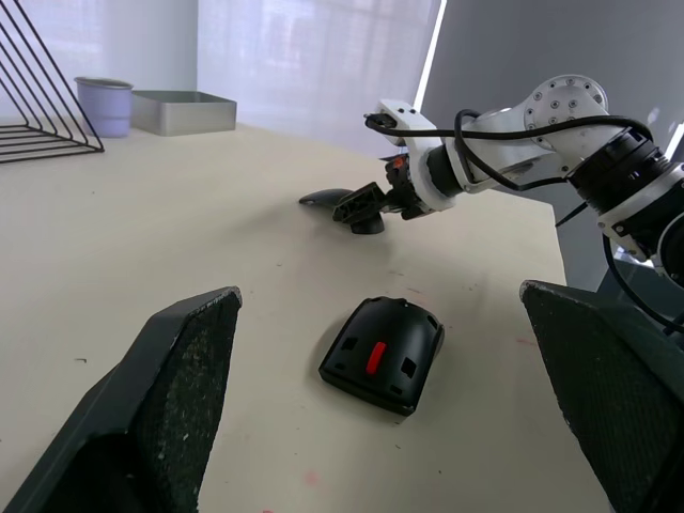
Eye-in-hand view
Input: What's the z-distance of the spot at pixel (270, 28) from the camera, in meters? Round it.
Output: 1.03 m.
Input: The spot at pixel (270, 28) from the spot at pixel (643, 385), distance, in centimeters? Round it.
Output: 116 cm.
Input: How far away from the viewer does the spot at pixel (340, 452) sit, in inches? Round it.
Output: 8 in.
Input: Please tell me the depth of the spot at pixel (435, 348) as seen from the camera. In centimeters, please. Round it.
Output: 26 cm.
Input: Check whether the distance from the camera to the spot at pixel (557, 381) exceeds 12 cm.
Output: No.
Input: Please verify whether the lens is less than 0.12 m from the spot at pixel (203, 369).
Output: Yes.
